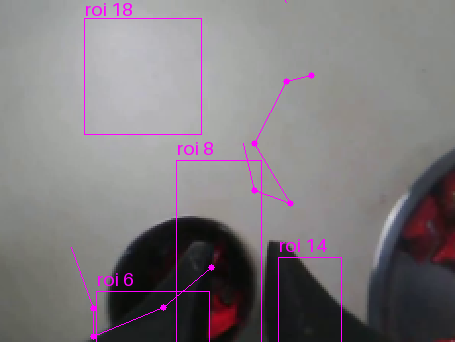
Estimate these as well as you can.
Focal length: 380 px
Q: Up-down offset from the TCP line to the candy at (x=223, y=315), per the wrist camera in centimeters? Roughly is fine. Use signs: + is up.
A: -6
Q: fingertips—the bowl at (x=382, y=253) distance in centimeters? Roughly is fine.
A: 12
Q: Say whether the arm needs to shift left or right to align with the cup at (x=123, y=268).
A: left
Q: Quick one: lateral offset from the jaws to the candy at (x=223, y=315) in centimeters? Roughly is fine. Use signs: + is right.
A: -1
